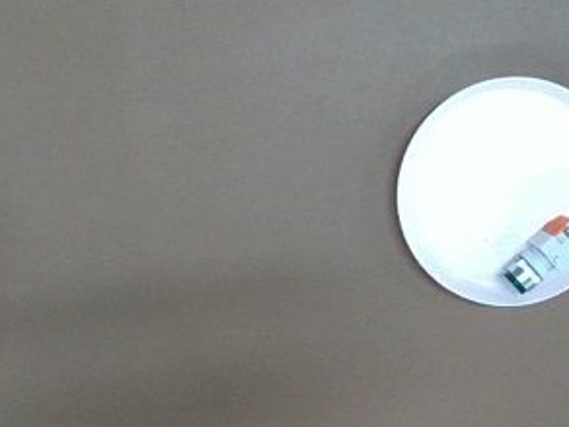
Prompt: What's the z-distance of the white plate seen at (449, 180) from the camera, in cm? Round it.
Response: approx. 62 cm

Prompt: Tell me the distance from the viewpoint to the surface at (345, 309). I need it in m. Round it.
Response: approx. 0.64 m

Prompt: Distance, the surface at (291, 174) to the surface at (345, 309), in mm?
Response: approx. 123 mm

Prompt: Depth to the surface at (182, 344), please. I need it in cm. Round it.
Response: approx. 65 cm

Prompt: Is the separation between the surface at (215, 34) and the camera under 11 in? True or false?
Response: false

